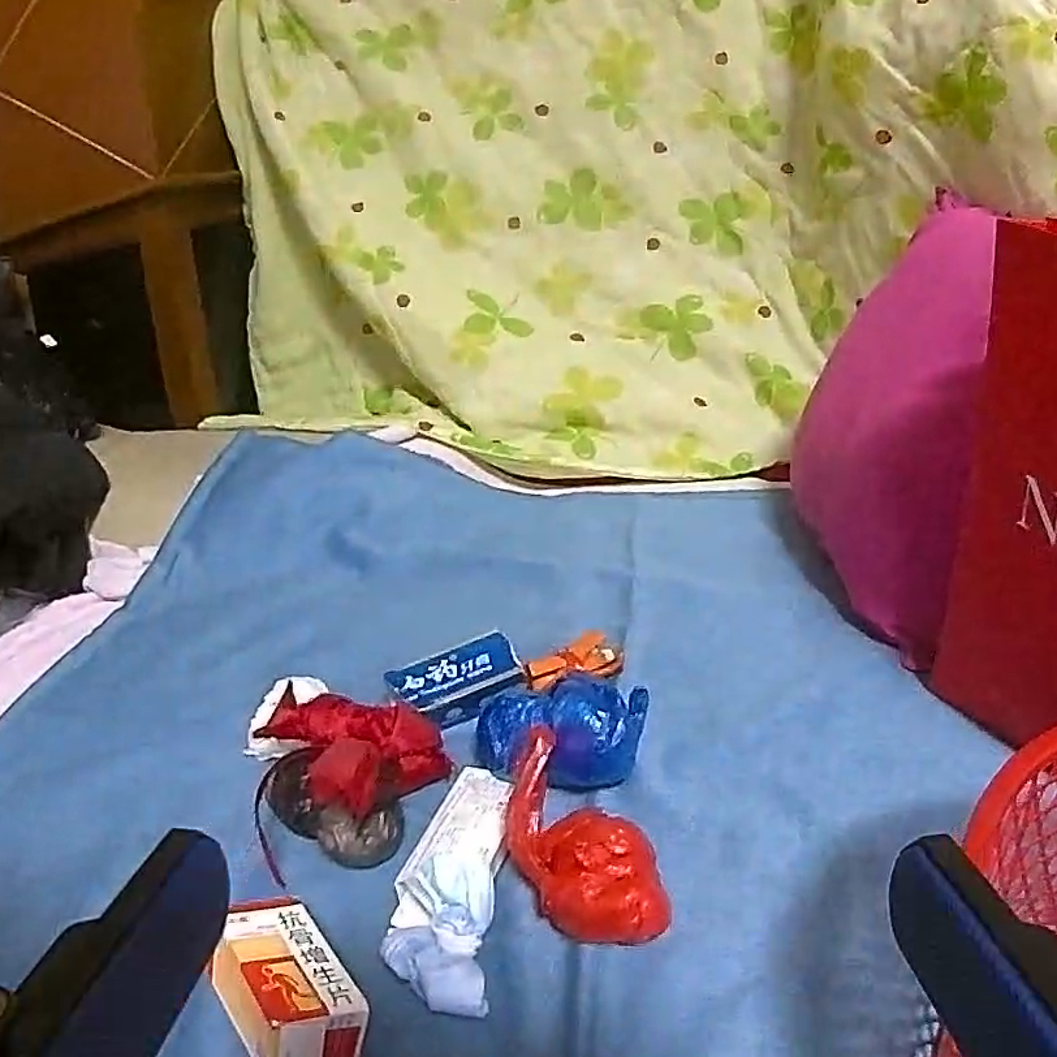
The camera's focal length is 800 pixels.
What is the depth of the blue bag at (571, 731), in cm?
46.9
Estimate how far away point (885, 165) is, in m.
0.733
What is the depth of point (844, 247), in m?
0.860
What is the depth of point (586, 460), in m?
0.962
